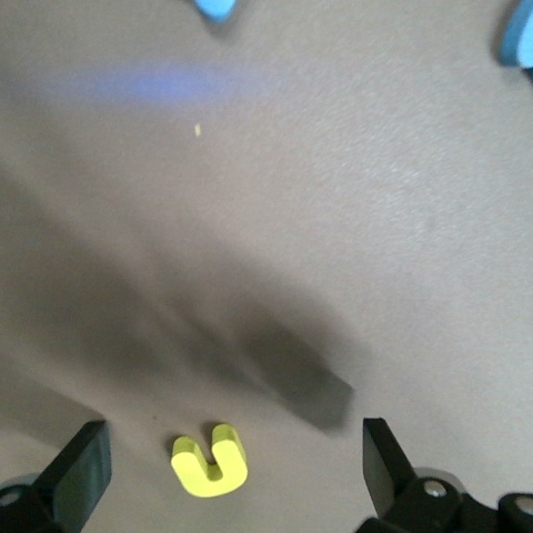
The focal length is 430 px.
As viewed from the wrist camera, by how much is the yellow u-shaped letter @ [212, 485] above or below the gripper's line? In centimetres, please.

1.4cm down

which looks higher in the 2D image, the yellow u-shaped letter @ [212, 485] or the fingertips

the fingertips

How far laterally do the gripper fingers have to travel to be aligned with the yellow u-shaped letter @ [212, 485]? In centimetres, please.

0.8cm left

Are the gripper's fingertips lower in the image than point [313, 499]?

no

